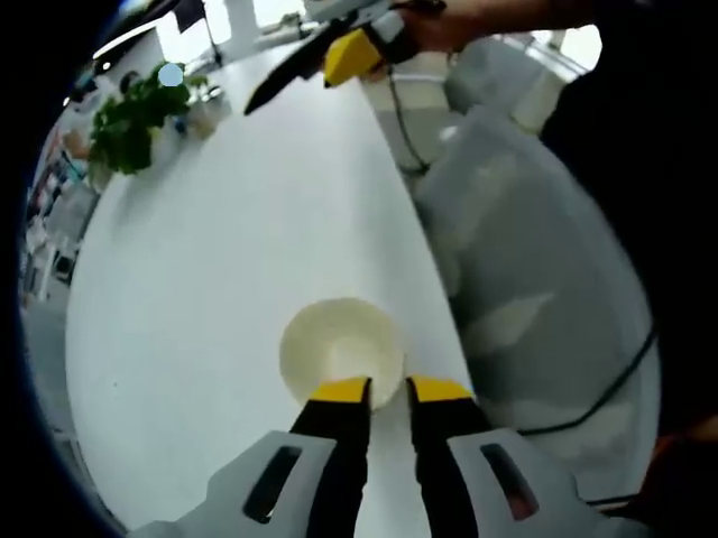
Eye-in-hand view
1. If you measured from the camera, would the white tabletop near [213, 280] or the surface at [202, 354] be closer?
the surface at [202, 354]
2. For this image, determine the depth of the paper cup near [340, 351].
13.9 cm
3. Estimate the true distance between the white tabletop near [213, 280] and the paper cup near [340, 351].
24.1 cm
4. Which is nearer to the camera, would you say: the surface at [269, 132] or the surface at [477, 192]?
the surface at [477, 192]
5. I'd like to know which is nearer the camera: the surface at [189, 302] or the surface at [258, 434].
the surface at [258, 434]
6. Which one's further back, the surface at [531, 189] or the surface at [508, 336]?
the surface at [508, 336]
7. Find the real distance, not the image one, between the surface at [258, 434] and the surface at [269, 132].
52.2 cm
